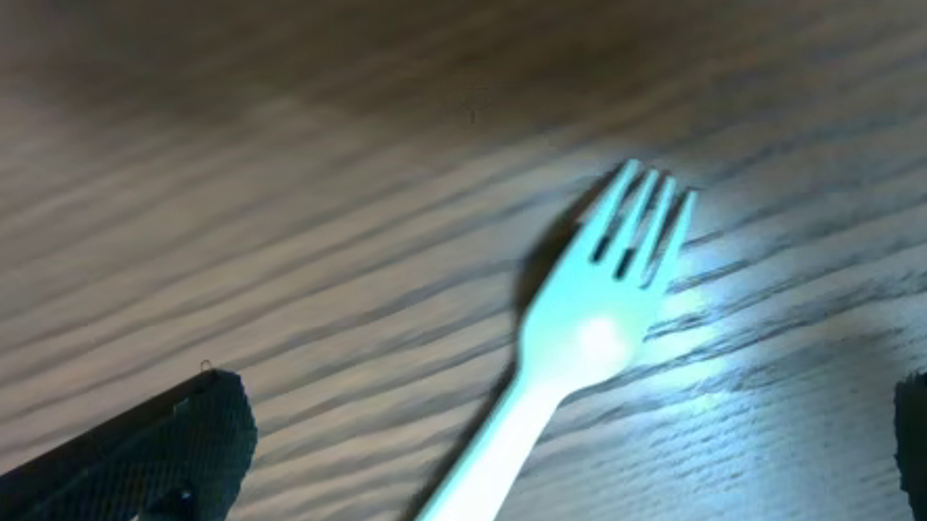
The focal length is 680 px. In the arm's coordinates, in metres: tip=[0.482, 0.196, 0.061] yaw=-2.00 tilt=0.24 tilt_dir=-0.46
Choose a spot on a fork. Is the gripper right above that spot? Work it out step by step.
Fork: at (595, 304)
Where the gripper would land: (555, 260)
Error right in the image ≈ 0.009 m
Error up in the image ≈ -0.010 m
Image right, in the arm's axes = (cos(yaw), sin(yaw)) = (cos(-2.00), sin(-2.00)) = (-0.416, -0.909)
Image up, in the arm's axes = (-sin(yaw), cos(yaw)) = (0.909, -0.416)
Move = error right · image right + error up · image up = 0.009 · (-0.416, -0.909) + (-0.010) · (0.909, -0.416) = (-0.013, -0.004) m
Target = tip + move = (0.482, 0.196) + (-0.013, -0.004) = (0.469, 0.192) m
Length of the move = √((-0.013)² + (-0.004)²) = 0.014 m
Lined up (within 0.02 m)? 0.014 < 0.02, so yes
